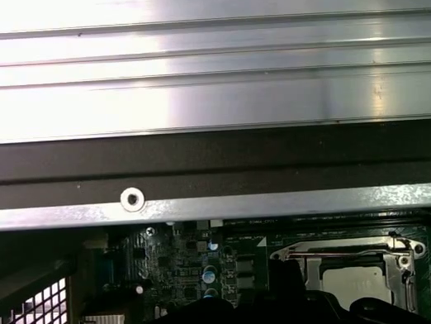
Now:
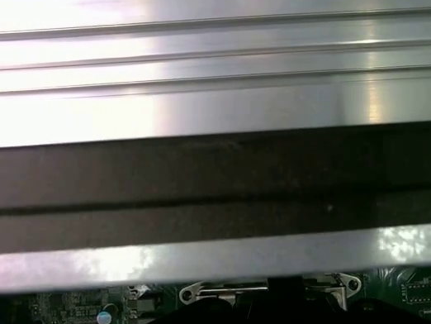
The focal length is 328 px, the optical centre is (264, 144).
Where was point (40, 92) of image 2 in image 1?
[130, 79]
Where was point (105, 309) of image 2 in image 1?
[206, 270]
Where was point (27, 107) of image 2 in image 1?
[119, 94]
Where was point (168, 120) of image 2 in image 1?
[247, 106]
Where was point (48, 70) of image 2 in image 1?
[137, 60]
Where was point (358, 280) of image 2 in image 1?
[423, 245]
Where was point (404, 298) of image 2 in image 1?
out of view
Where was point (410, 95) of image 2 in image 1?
out of view
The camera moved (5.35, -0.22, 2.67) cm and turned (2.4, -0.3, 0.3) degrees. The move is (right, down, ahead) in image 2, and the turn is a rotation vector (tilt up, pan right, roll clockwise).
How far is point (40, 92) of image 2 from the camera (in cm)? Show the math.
Match in image 1: (130, 79)
Lens distortion: small
With the camera's turn undone = (130, 79) rotated by (-2.4, 0.3, -0.3) degrees = (133, 94)
Shift in x = 133 - 40 = 93 px
Pixels from centre = 133 - 264 = -131 px
Depth = (focal length * move right - pixels from centre * move ahead) / shift = (328 * 5.35 - (-131) * 2.67) / 93 = (1754.8 - (-349.77)) / 93 = 2104.57 / 93 = 22.6 cm
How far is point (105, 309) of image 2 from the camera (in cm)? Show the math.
Match in image 1: (206, 270)
Lens distortion: small
With the camera's turn undone = (206, 270) rotated by (-2.4, 0.3, -0.3) degrees = (207, 286)
Shift in x = 207 - 105 = 102 px
Pixels from centre = 207 - 264 = -57 px
Depth = (focal length * move right - pixels from centre * move ahead) / shift = (328 * 5.35 - (-57) * 2.67) / 102 = (1754.8 - (-152.19)) / 102 = 1906.99 / 102 = 18.7 cm
